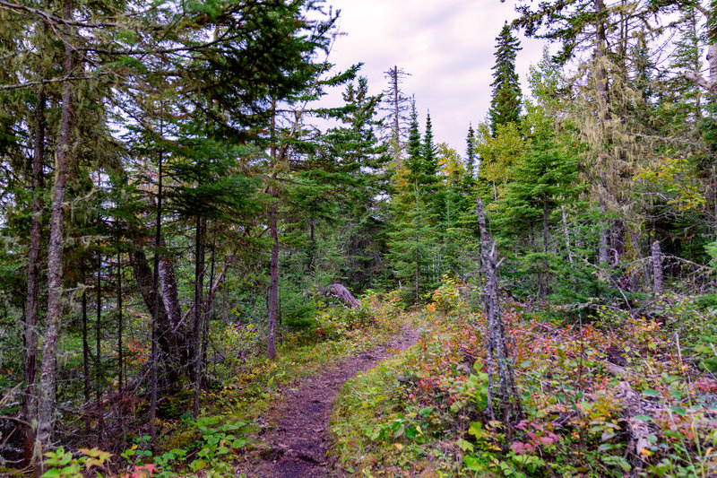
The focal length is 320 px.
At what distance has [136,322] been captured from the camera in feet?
25.7

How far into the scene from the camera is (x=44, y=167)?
5.35 m

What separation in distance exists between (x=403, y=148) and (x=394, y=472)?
81.9 feet

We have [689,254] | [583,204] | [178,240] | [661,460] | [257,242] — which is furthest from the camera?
[689,254]

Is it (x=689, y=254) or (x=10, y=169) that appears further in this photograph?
(x=689, y=254)

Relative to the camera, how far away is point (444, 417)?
462 centimetres

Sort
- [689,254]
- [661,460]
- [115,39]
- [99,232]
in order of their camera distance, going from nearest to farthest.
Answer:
[661,460], [115,39], [99,232], [689,254]

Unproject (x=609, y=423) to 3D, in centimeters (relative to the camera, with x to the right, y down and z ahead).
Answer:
(255, 187, 320)

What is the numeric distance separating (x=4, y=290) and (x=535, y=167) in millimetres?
13503

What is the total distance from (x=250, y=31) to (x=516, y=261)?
10.2 m

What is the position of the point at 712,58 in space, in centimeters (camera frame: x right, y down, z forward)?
(1007, -513, 898)

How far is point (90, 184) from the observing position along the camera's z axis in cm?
499

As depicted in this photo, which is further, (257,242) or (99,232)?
(257,242)

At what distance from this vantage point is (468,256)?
15.8 m

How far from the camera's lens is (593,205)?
12.5 metres

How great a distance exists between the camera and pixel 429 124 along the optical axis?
25766 millimetres

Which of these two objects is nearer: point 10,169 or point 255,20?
point 255,20

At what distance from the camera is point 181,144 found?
480 centimetres

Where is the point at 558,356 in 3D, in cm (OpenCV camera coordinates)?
(316, 185, 498)

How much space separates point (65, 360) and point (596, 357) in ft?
25.6

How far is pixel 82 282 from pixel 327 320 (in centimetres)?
907

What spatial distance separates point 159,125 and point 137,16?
2.04m

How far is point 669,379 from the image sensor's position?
3.64 m
